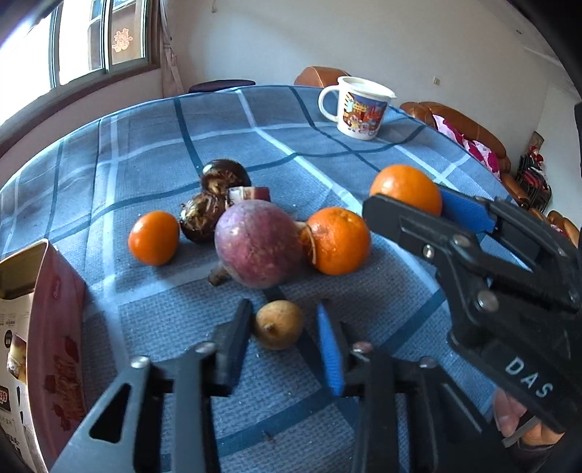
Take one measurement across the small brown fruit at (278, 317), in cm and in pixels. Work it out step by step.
Actual size ≈ 2.6 cm
Opposite edges: (278, 299), (278, 350)
Size in pixels = 350 − 299 = 51 px
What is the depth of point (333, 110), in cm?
34.1
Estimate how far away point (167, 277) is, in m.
0.132
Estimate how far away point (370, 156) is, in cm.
28.7
